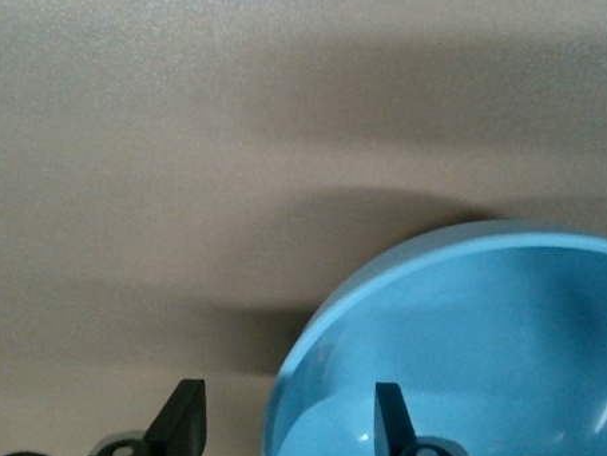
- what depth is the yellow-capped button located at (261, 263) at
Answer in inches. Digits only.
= Yellow-capped button not visible.
- Compute the depth of the surface at (504, 131) in camera coordinates. Answer in inches. Digits only.
= 6.3
- What's the z-distance of the surface at (181, 452) from the camera, in inches? Digits only.
= 5.3
